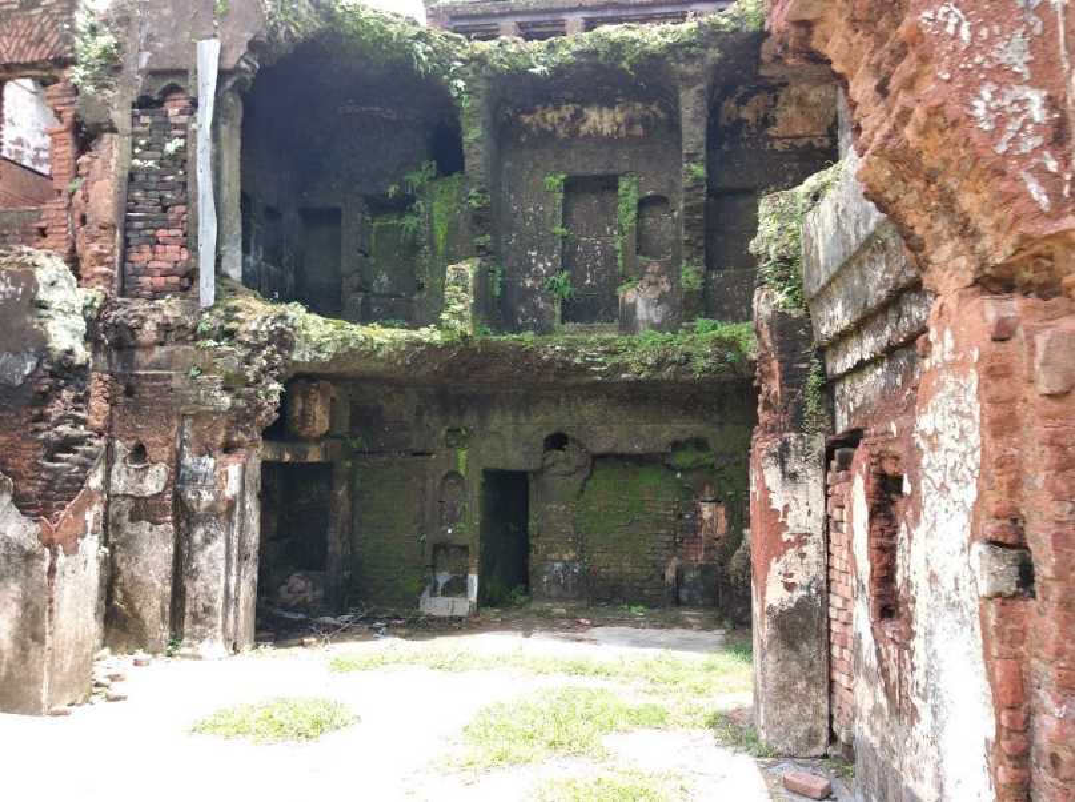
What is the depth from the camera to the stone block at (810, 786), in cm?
501.6
